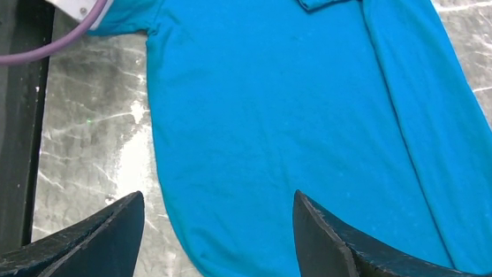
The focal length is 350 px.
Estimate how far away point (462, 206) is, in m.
0.338
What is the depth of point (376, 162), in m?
0.350
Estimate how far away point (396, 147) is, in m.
0.356
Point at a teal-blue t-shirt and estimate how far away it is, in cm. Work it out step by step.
Position in the image: (305, 73)
Edge pixels: (161, 183), (452, 49)
Size in the image = √((452 - 161)² + (183 - 49)²) = 320 px
Actual size ≈ 35.2 cm
Depth = focal length · actual size / size in the image = 350 · 35.2 / 320 = 38.5 cm
